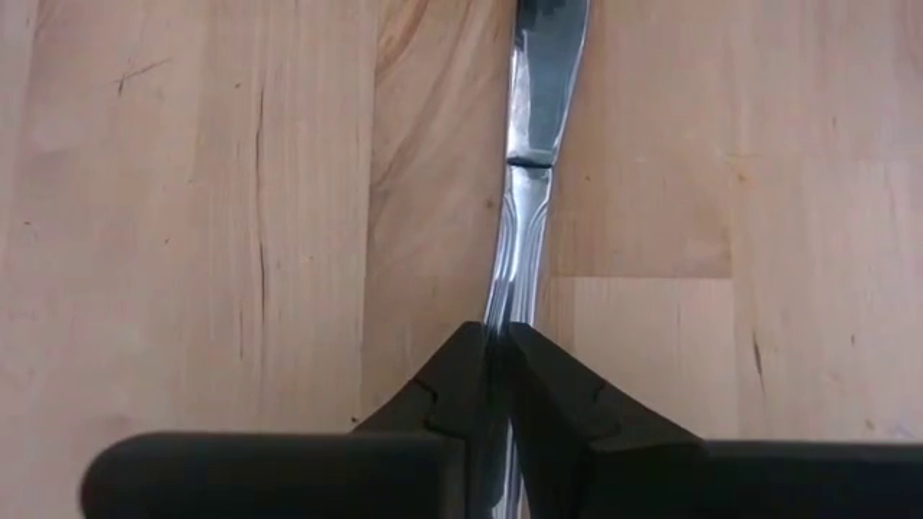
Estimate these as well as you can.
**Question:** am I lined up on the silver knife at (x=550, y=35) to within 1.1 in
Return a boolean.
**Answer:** False

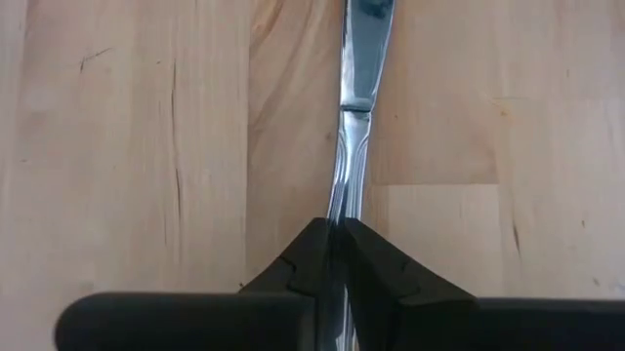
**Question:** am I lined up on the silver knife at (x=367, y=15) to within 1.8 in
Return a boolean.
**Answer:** False

